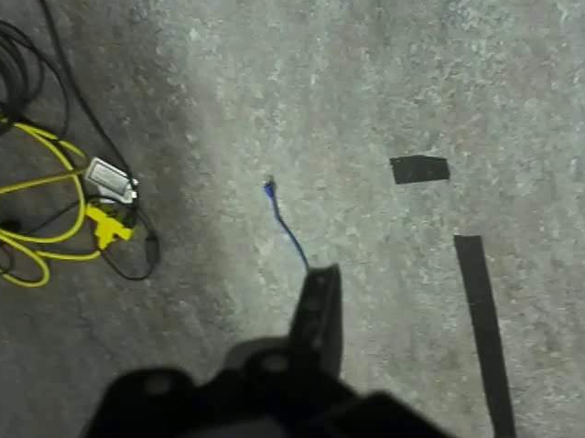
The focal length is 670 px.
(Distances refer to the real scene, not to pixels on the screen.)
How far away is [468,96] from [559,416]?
680 millimetres

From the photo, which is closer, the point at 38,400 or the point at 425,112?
the point at 425,112

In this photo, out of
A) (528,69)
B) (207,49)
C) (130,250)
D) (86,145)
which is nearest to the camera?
(528,69)

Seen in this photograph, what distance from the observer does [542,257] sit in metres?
1.130

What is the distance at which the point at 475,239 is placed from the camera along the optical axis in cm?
117.1

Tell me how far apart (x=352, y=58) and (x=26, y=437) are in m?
1.690

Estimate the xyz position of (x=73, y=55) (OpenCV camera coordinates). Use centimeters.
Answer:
(-41.6, -31.8, 136.8)

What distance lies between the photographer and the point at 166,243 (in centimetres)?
151.5

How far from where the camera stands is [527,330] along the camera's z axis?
121.7 centimetres

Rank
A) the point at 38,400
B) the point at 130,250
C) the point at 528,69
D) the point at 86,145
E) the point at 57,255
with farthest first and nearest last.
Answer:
the point at 38,400
the point at 57,255
the point at 130,250
the point at 86,145
the point at 528,69

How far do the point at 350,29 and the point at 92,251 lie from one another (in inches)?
33.71

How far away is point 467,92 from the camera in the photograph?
105.1cm

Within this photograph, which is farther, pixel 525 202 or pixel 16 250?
pixel 16 250

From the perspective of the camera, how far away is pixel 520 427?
1.337 metres

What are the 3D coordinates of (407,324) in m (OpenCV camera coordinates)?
(0.233, 0.212, 1.333)

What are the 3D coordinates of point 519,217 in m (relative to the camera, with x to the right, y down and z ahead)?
(0.390, -0.003, 1.113)

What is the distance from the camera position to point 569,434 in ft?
4.224

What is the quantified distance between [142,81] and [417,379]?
81.2 cm

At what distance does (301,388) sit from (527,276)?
3.721 feet

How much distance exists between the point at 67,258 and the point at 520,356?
1060 mm

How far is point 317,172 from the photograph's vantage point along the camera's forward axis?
4.112ft

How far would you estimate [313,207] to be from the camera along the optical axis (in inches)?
51.00

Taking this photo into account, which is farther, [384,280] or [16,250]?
[16,250]
